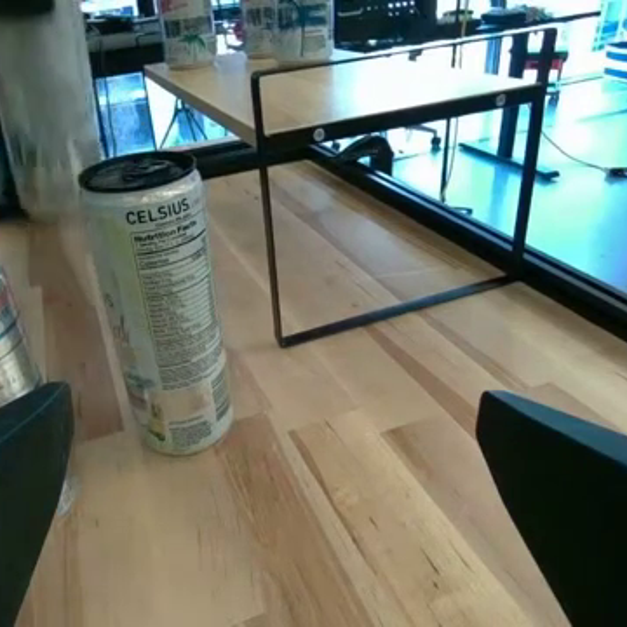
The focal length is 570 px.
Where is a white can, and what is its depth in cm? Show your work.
Position in the image: (180, 53)
Edge pixels: (164, 35), (212, 30)
Size in pixels = √((212 - 164)² + (35 - 30)²) = 48 px
Real size ≈ 5.1 cm
Depth = focal length · real size / size in pixels = 570 · 5.1 / 48 = 60.6 cm
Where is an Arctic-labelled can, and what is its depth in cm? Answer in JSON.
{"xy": [141, 188], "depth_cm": 23.8}
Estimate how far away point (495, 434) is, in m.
0.103
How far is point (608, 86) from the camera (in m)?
3.885
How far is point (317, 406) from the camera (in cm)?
34.2
